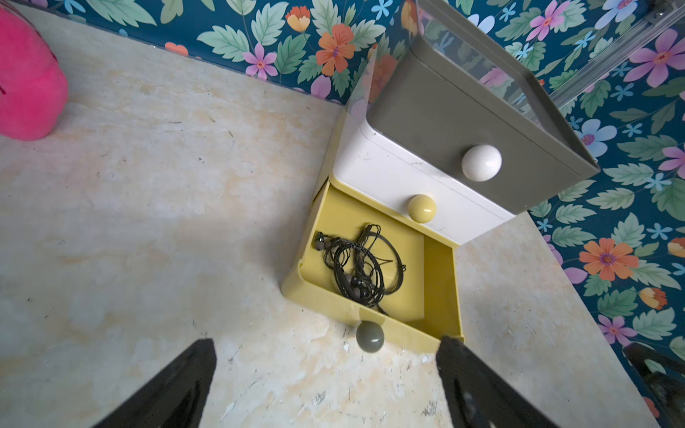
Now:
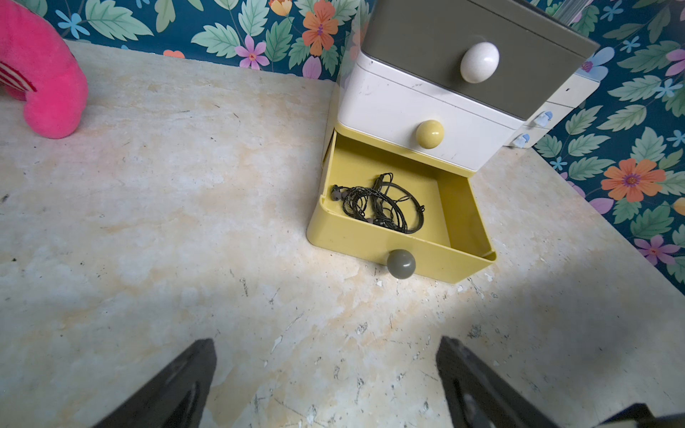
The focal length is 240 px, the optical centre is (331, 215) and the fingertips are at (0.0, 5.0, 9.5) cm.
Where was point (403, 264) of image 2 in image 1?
[372, 339]
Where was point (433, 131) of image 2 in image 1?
[425, 208]
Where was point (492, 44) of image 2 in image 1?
[496, 149]
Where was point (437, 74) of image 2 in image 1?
[438, 158]
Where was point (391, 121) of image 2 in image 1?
[387, 186]
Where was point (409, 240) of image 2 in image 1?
[380, 317]
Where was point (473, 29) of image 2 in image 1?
[480, 130]
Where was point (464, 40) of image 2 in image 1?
[469, 136]
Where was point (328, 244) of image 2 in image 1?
[300, 300]
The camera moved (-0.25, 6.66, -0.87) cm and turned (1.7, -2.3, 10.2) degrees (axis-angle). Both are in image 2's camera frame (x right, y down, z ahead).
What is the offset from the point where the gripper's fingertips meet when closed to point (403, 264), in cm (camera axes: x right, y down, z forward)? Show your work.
Same point in image 1: (372, 339)
Lens distortion: small
Corrected for the turn = (372, 339) rotated by (-1.7, 2.3, -10.2) degrees = (405, 339)
Parallax in y = 339 - 264 = 75 px
Pixels from centre = 339 - 215 = 124 px
Depth = (focal length * move down - pixels from centre * move ahead) / parallax = (240 * 6.66 - 124 * (-0.87)) / 75 = (1598.4 - (-107.88)) / 75 = 1706.28 / 75 = 22.8 cm
Right of the camera ≈ 6.9 cm
Down from the camera ≈ 4.4 cm
Offset = (right, down, depth) - fingertips = (6.9, 4.4, 22.8) - (0.0, 5.0, 9.5) = (6.9, -0.6, 13.3) cm
Between the fingers? no
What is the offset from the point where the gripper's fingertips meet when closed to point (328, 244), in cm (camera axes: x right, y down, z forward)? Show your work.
Same point in image 1: (300, 300)
Lens distortion: small
Corrected for the turn = (300, 300) rotated by (-1.7, 2.3, -10.2) degrees = (326, 311)
Parallax in y = 311 - 244 = 67 px
Pixels from centre = 311 - 215 = 96 px
Depth = (focal length * move down - pixels from centre * move ahead) / parallax = (240 * 6.66 - 96 * (-0.87)) / 67 = (1598.4 - (-83.52)) / 67 = 1681.92 / 67 = 25.1 cm
Right of the camera ≈ -0.4 cm
Down from the camera ≈ 2.8 cm
Offset = (right, down, depth) - fingertips = (-0.4, 2.8, 25.1) - (0.0, 5.0, 9.5) = (-0.4, -2.2, 15.6) cm
Between the fingers? no
